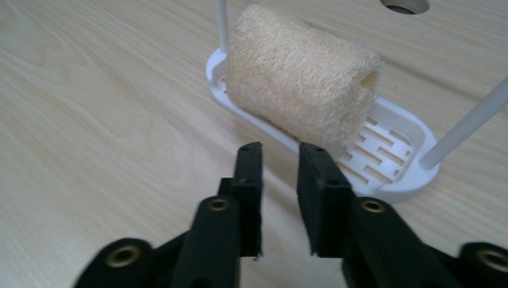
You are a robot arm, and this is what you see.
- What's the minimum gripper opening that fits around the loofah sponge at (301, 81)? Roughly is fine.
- 5 centimetres
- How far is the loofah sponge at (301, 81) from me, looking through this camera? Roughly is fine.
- 13 centimetres
